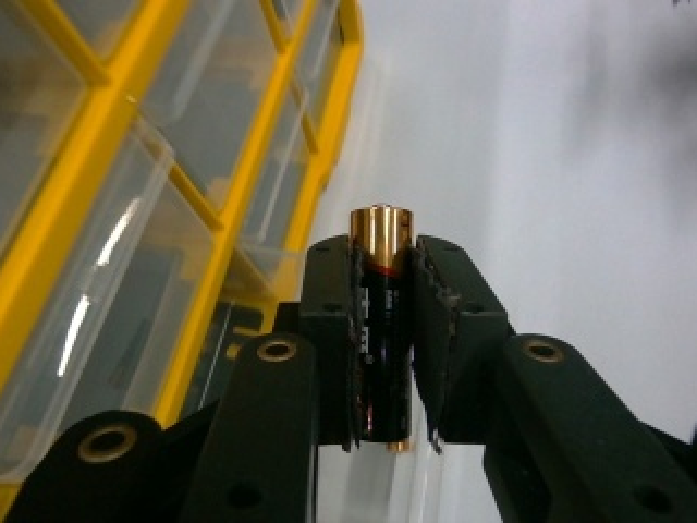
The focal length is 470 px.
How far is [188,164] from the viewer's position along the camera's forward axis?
0.203 metres

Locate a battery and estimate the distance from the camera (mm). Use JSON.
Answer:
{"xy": [382, 317], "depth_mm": 92}

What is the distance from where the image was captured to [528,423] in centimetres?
6.1

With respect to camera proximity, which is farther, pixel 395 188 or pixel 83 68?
pixel 395 188

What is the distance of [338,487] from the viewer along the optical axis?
0.935ft

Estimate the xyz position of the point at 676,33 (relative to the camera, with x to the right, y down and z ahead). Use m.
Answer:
(0.272, -0.189, 0.397)

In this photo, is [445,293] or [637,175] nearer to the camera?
[445,293]

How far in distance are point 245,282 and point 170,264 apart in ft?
0.325

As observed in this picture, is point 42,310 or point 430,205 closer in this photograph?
point 42,310

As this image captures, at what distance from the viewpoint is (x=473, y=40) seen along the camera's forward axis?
426 millimetres

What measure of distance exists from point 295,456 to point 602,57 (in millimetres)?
452

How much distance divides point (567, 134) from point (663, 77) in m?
0.095

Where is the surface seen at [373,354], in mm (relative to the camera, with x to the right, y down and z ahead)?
(5, 18, 92)

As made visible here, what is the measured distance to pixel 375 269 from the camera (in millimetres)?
94

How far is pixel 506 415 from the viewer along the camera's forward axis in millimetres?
71

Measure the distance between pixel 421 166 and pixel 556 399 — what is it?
1.085 feet

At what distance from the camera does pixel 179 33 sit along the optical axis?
0.176m

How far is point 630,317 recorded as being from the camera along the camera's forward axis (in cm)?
30.6
